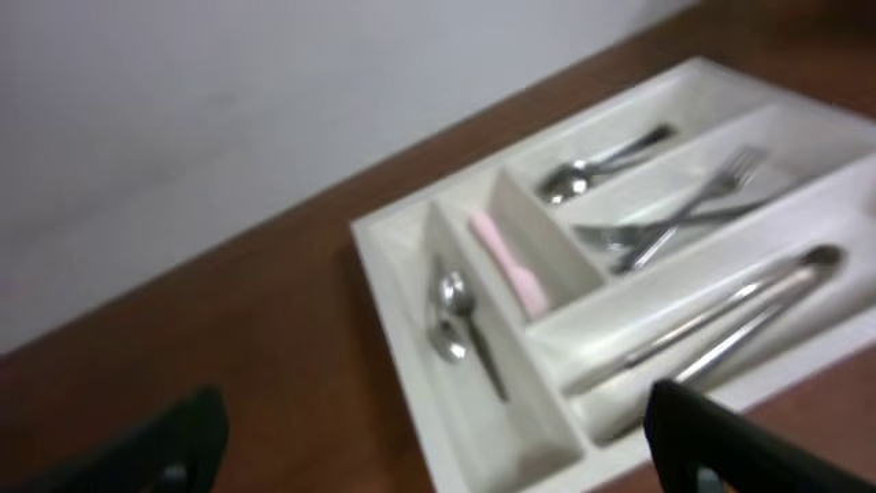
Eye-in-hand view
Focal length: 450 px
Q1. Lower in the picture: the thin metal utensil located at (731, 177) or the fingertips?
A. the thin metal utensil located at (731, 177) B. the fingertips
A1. B.

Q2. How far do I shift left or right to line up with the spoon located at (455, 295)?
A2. Right: 15 millimeters.

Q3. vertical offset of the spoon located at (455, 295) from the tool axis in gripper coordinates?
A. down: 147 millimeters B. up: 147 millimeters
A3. A.

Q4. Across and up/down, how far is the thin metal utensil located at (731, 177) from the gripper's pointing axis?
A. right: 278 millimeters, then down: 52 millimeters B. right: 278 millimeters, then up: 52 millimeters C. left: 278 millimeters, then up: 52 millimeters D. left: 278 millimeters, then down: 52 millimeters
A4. A.

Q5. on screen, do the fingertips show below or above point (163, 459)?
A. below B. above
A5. B.

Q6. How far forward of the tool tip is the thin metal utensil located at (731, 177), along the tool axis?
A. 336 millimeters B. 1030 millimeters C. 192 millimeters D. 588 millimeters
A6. A.

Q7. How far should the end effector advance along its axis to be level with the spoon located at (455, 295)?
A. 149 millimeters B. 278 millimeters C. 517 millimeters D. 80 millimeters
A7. B.

